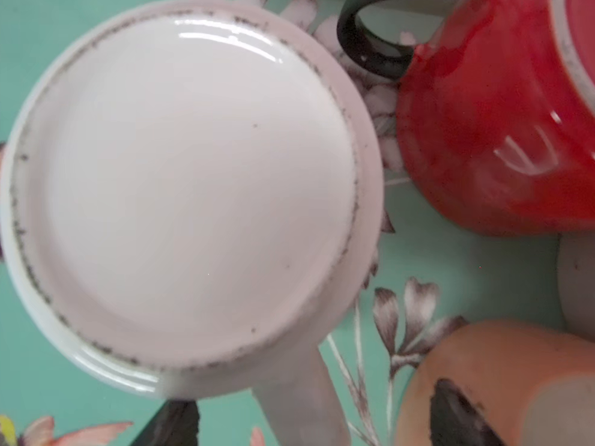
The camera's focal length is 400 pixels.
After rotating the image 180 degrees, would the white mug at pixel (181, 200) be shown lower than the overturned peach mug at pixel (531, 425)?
Yes.
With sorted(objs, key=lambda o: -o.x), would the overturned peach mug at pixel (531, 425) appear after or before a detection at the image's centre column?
Before.
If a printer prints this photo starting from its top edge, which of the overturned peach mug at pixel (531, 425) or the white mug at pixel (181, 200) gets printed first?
The white mug.
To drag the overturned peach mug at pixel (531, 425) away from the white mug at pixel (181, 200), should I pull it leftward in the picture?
No.
